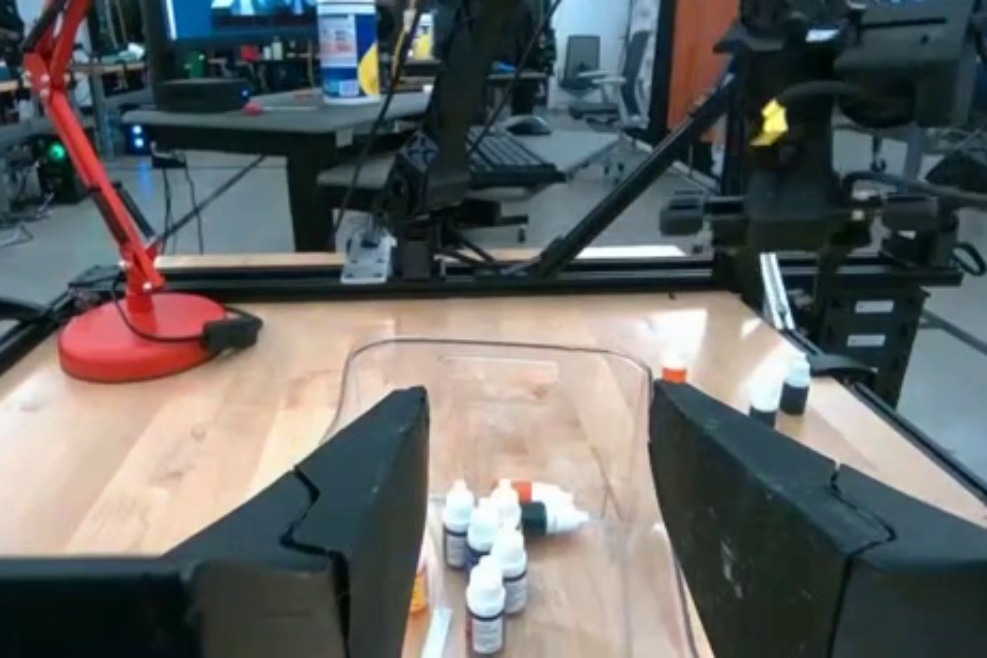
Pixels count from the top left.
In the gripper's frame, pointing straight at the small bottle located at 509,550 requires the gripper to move down.
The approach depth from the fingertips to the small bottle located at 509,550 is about 19 centimeters.
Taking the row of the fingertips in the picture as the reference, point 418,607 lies below it.
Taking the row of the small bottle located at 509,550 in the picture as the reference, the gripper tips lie above it.
